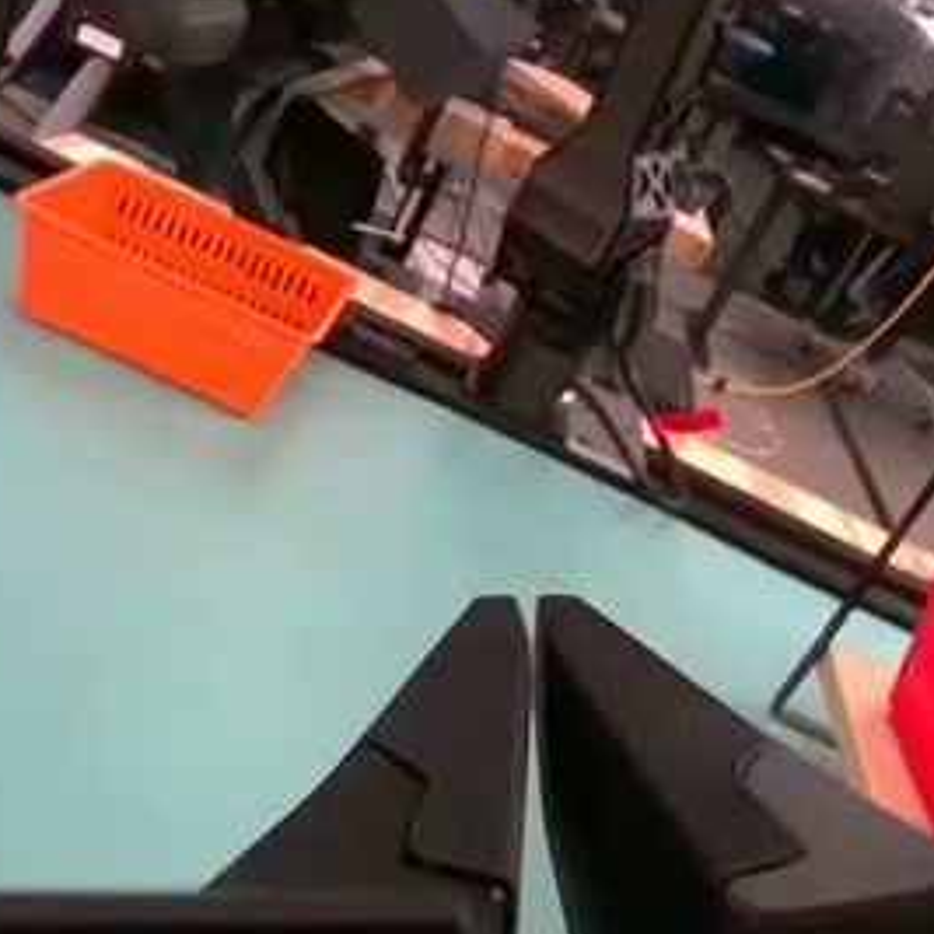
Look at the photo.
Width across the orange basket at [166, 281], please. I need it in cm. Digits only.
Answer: 13.7
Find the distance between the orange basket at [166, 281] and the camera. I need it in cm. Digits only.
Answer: 50.1
